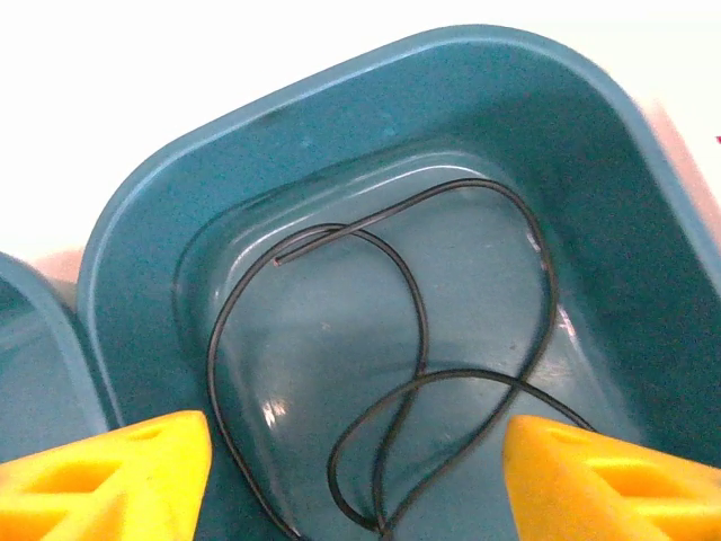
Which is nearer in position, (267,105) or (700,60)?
(267,105)

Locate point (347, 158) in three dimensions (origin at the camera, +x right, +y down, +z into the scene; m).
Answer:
(-0.002, -0.043, 0.165)

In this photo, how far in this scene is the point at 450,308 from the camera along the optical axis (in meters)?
0.176

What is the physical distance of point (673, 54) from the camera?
0.178 meters

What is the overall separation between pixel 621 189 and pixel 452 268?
0.066 m

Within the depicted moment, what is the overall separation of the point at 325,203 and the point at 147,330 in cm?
8.2

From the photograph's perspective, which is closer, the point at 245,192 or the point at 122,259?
the point at 122,259

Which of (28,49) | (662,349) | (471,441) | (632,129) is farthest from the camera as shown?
(28,49)

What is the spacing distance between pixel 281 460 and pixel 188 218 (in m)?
0.098

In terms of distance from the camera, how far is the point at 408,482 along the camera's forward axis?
0.170 meters

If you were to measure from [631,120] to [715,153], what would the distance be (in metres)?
0.091

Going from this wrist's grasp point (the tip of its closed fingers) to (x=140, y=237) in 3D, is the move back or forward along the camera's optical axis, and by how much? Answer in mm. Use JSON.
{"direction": "forward", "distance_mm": 37}

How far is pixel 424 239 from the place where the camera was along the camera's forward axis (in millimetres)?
179

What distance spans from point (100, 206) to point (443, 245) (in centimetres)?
14.8

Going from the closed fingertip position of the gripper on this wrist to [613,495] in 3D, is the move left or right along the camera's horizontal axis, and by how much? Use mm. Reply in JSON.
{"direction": "right", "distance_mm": 36}

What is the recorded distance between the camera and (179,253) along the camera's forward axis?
0.154 meters

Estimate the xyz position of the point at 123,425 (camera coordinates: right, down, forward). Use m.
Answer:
(-0.061, 0.040, 0.116)

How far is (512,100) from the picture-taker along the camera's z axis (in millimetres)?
139

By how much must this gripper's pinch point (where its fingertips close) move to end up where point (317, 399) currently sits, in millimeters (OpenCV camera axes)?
(-15, 15, 82)

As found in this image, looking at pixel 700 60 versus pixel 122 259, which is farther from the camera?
pixel 700 60

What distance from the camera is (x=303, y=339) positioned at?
0.585ft

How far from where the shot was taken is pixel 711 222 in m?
0.170

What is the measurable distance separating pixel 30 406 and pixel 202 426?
0.445 ft

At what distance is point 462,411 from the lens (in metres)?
0.171

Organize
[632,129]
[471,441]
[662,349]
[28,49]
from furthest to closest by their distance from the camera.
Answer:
[28,49] > [471,441] > [662,349] > [632,129]

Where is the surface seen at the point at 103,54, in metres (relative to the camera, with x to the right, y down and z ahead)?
(-0.114, -0.100, 0.199)

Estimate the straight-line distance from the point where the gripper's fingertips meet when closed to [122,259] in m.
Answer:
0.085
